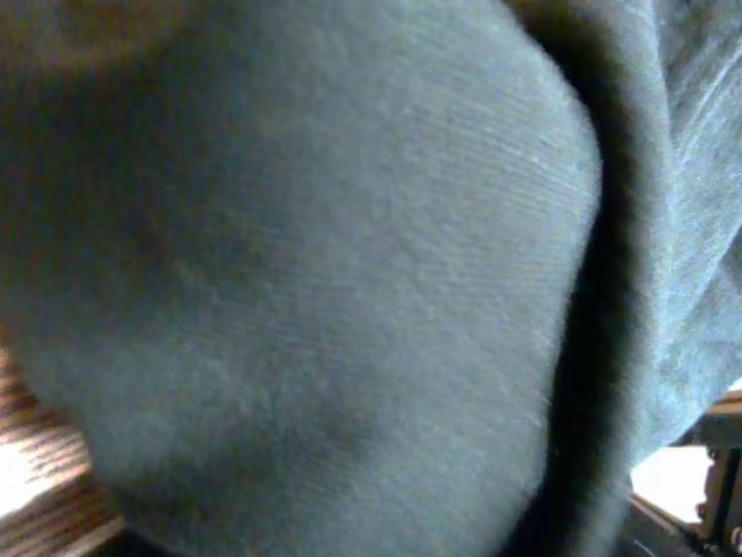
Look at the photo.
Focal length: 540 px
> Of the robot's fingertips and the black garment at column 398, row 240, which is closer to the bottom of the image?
the robot's fingertips
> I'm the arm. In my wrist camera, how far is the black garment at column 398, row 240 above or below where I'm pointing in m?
up by 0.052
